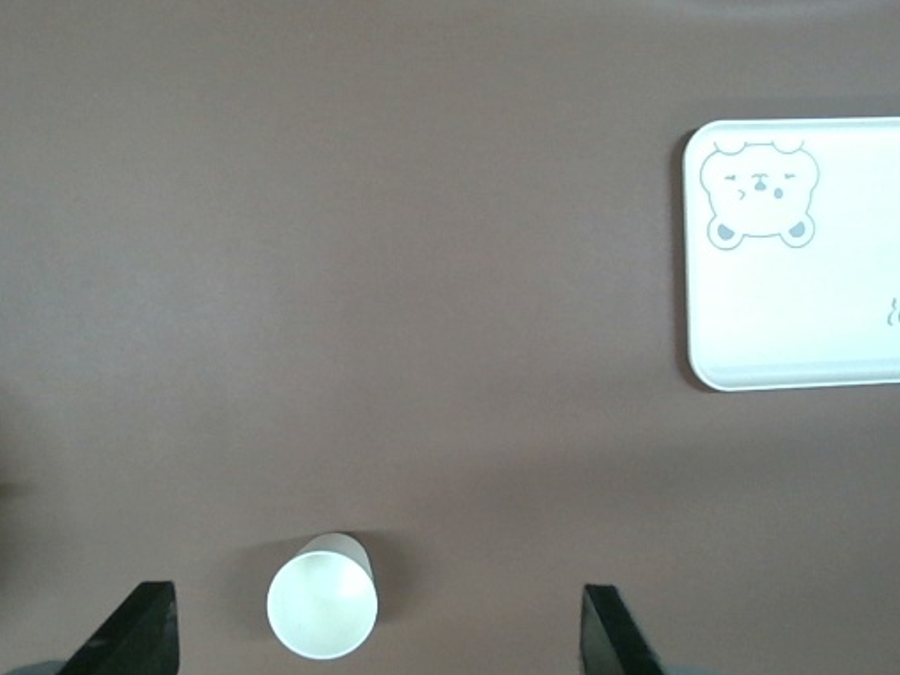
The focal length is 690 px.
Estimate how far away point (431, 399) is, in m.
0.56
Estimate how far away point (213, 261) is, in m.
0.55
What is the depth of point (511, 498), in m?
0.57
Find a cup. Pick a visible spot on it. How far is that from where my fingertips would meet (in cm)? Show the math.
Where the fingertips would meet: pixel (378, 621), depth ≈ 16.4 cm
Cup: pixel (323, 594), depth ≈ 47.4 cm
Ahead = object depth − fingertip depth = 47.4 − 16.4 = 31.0 cm
Right of the fingertips ≈ -5.8 cm
Down from the fingertips ≈ 9.8 cm
Straight-line distance = √(ahead² + right² + down²) = √(31.0² + (-5.8)² + 9.8²) = 33.0 cm
